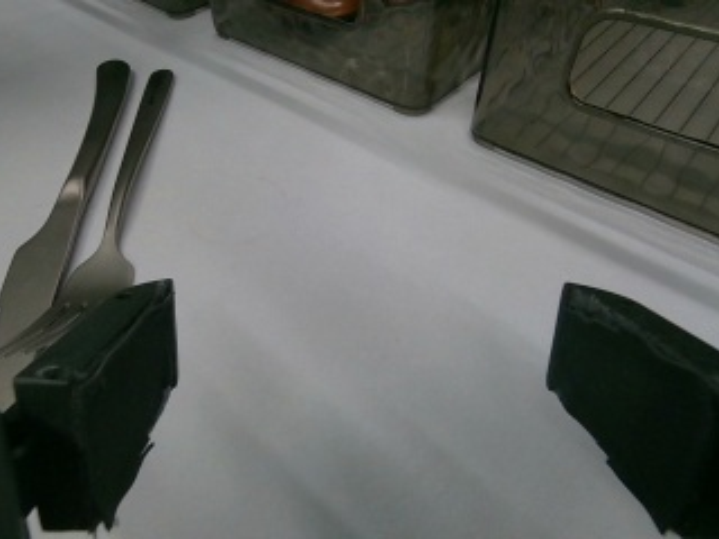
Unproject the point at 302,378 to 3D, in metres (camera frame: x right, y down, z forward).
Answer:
(-0.017, 0.031, 0.139)

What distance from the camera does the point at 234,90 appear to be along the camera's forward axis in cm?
24.1

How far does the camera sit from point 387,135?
0.705 ft

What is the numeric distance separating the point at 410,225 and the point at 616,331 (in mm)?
104

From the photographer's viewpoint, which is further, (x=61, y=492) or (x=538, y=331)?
(x=538, y=331)

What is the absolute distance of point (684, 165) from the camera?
169 mm

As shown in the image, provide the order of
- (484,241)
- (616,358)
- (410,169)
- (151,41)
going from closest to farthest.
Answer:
(616,358) → (484,241) → (410,169) → (151,41)

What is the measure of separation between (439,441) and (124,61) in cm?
26.1

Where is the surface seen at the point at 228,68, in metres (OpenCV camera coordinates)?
(-0.070, -0.108, 0.255)

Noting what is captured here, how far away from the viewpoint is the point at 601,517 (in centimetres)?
11.7

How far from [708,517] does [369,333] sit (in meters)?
0.092

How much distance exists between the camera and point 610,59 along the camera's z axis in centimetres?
25.8

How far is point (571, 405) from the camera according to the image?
0.303ft

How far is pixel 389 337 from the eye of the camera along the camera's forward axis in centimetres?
14.8

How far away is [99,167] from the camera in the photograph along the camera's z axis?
0.197m

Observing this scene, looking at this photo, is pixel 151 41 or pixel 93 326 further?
pixel 151 41

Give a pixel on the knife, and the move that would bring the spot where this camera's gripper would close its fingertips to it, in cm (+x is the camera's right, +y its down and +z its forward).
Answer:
[52,241], offset (-11.0, -1.7, 5.5)

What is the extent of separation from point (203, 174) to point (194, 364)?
0.091 m
